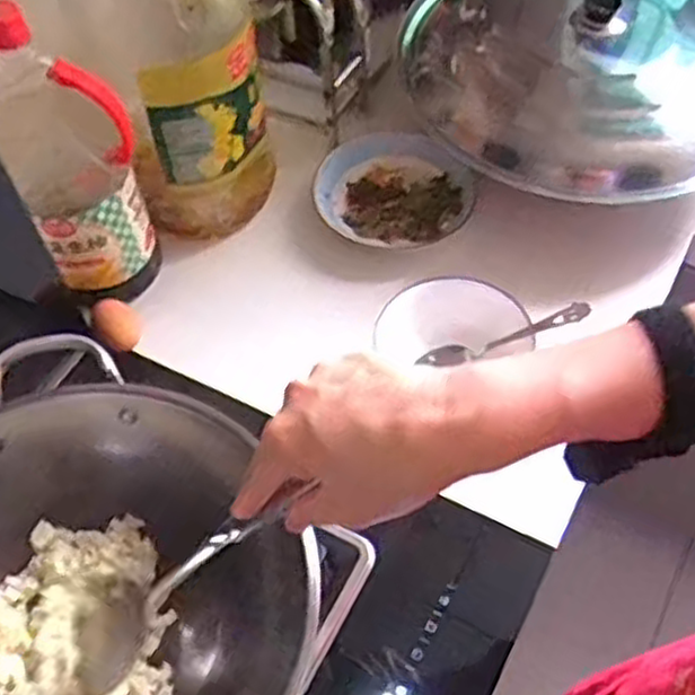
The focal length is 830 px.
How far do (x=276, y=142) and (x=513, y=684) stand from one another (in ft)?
3.15

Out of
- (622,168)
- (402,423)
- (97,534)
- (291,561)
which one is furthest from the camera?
(622,168)

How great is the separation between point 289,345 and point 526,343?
0.959 feet

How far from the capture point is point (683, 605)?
50.35 inches

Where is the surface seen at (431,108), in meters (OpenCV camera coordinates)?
(0.090, -0.250, 0.890)

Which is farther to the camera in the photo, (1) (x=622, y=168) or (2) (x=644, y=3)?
(2) (x=644, y=3)

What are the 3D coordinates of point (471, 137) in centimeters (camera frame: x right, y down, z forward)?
(12.4, -20.9, 83.8)

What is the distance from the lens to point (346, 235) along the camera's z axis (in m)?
0.88

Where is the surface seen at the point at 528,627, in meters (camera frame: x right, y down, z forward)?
(0.301, 0.467, 1.336)

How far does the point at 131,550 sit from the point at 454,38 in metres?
0.63

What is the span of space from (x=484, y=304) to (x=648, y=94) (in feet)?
0.98

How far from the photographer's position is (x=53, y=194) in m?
0.73

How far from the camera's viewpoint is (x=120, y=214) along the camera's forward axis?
2.539 feet

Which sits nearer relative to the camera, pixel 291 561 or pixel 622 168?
pixel 291 561

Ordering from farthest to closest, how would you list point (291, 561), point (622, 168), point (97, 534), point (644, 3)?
1. point (644, 3)
2. point (622, 168)
3. point (97, 534)
4. point (291, 561)

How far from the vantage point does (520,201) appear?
80.5 centimetres

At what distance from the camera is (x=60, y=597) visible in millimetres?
619

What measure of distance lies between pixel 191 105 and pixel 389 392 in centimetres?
45.8

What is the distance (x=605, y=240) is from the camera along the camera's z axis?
84.2 cm

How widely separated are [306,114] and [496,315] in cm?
36.4

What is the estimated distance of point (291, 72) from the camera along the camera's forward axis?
99.8 cm

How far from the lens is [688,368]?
14.78 inches

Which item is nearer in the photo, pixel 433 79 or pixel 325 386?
pixel 325 386
